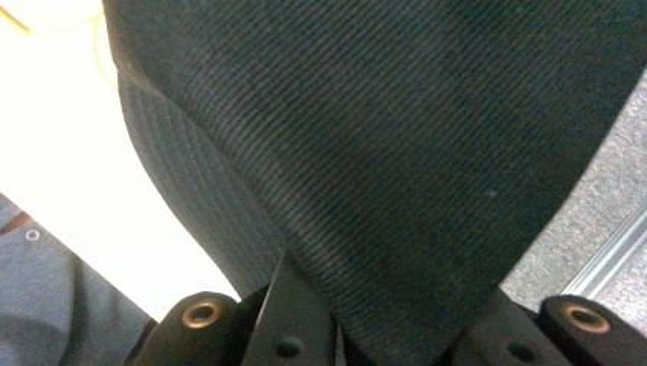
(1) Need depth of point x=531, y=272 from the camera.
Solution: Its depth is about 1.084 m.
(2) Quick one: depth of point x=57, y=217?
Solution: Estimated at 0.365 m.
(3) Estimate how far point x=531, y=272 lies from point x=107, y=234 in the physical scene.
Solution: My estimate is 1.196 m.
(4) the depth at point x=31, y=237?
Solution: I'd say 0.366 m.
(5) Could you estimate how far point x=141, y=221 is from the camera?
Solution: I'd say 0.367 m.
(6) 0.2 m: is point x=107, y=234 farther than that from the camera?
Solution: yes
(7) Camera-to-point x=72, y=99 range?
Solution: Point x=72, y=99 sits about 0.367 m away.
(8) For this image, determine the depth of point x=96, y=66.
Solution: Close to 0.368 m.
